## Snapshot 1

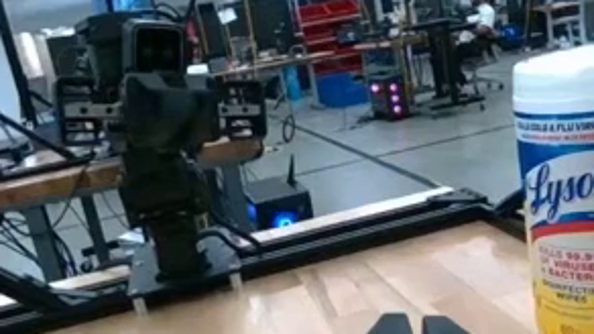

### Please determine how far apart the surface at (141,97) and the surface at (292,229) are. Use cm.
Straight line: 39.2 cm.

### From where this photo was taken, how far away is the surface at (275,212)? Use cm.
It's roughly 280.3 cm from the lens.

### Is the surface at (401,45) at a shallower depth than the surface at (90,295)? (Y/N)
N

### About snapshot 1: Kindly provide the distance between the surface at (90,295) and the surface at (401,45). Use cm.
I'd say 541.8 cm.

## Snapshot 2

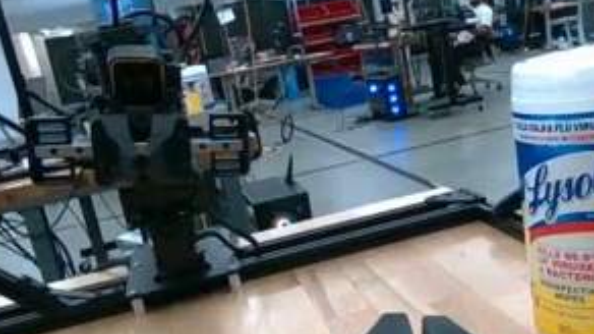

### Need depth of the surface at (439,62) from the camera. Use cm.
586.0 cm, roughly.

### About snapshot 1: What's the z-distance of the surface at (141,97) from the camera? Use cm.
Estimated at 57.2 cm.

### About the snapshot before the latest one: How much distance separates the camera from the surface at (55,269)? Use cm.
203.4 cm, roughly.

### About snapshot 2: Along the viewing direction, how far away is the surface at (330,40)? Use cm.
Close to 592.3 cm.

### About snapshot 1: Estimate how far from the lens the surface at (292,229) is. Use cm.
Around 91.5 cm.

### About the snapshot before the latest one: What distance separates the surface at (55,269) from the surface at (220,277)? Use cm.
Best guess: 145.0 cm.

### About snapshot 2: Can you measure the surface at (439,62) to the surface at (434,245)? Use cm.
About 531.9 cm apart.

